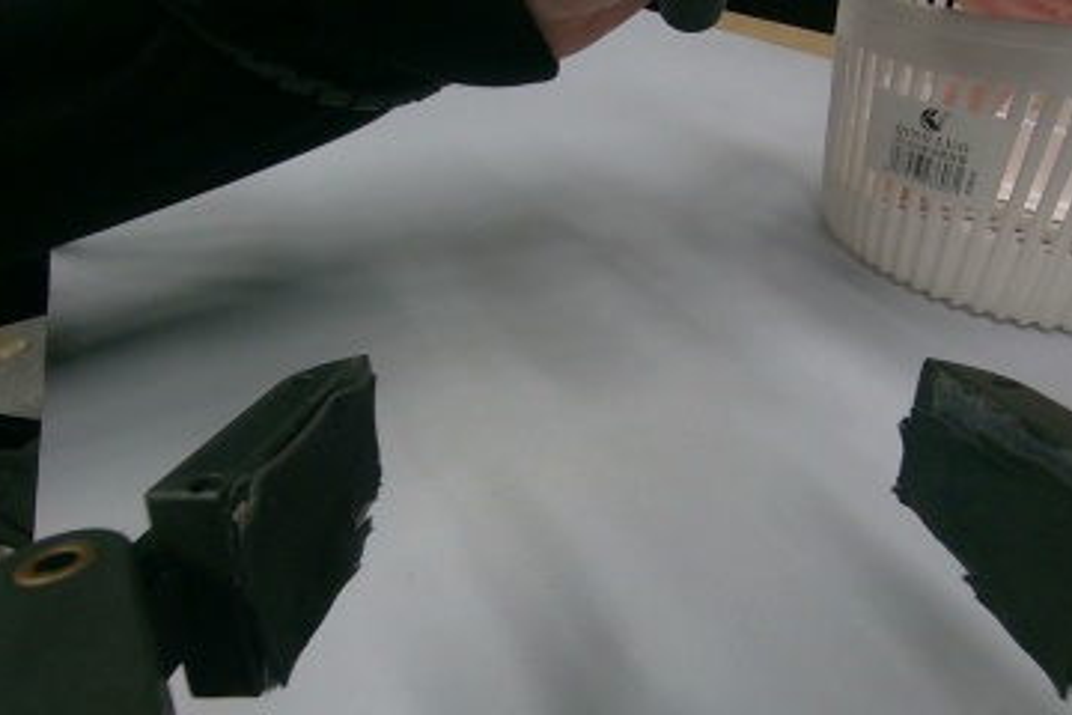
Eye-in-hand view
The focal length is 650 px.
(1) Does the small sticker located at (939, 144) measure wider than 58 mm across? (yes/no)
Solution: No.
